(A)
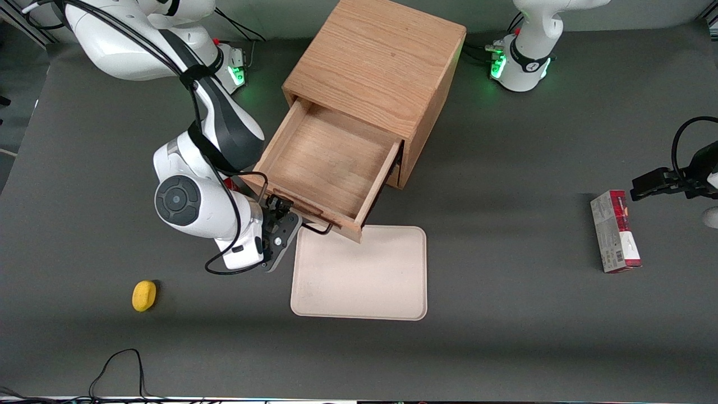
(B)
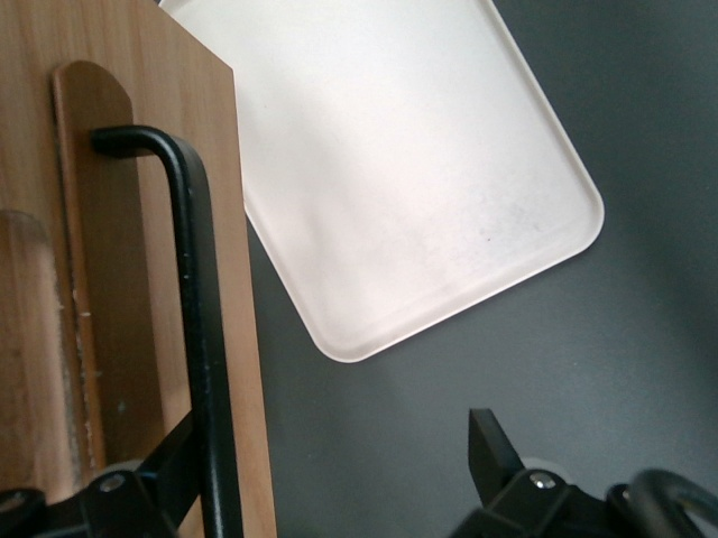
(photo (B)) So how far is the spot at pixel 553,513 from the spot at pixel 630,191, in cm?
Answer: That's roughly 34.3 centimeters.
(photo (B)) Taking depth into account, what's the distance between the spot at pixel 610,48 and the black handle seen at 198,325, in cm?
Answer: Somewhere around 38.6 centimeters.
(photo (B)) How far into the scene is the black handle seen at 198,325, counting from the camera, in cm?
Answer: Depth: 12.5 centimeters.
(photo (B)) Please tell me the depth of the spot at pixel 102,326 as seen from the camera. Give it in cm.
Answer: Depth: 13.3 centimeters.
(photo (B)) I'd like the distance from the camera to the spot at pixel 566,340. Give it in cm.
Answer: About 37.2 centimeters from the camera.
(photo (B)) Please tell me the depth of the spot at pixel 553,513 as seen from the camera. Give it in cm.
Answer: 8.5 centimeters or so.
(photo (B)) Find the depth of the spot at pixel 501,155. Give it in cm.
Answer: The camera is 36.9 centimeters from the spot at pixel 501,155.
